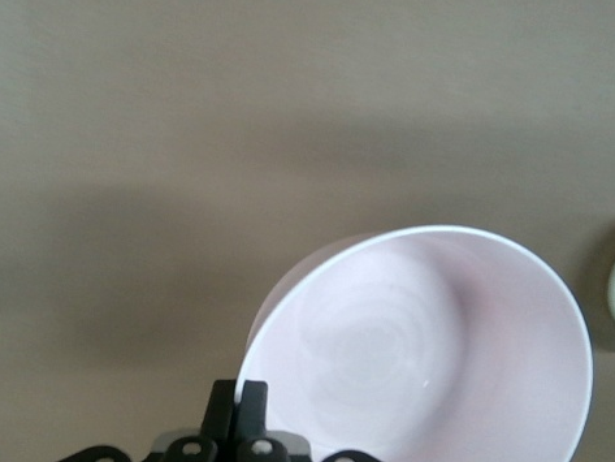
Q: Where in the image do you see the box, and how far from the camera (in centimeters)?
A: I don't see the box anywhere in the frame.
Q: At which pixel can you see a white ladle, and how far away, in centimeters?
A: I can't tell, because I don't see any white ladle.
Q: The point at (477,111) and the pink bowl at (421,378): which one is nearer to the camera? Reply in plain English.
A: For the point at (477,111) versus the pink bowl at (421,378), closer to the camera is the pink bowl at (421,378).
